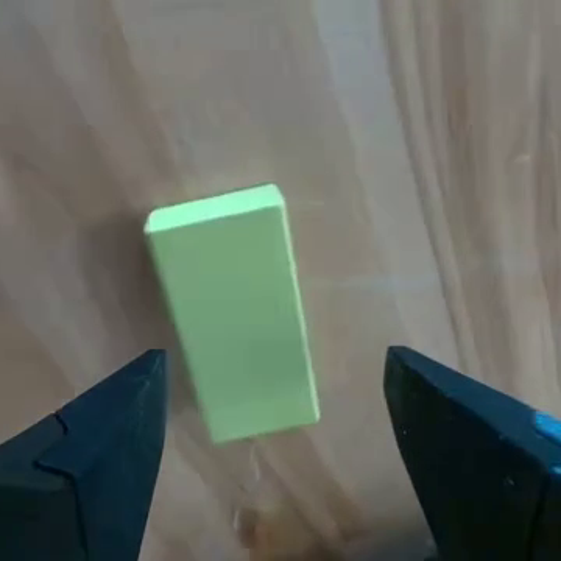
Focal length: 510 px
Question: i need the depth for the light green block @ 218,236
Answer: Approximately 111 mm.

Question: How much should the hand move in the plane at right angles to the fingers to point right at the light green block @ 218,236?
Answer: 14 mm left and 26 mm up in the gripper frame.

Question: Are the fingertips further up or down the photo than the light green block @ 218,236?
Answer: In the photo, the fingertips appear further down.

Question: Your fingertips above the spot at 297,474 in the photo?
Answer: Yes.

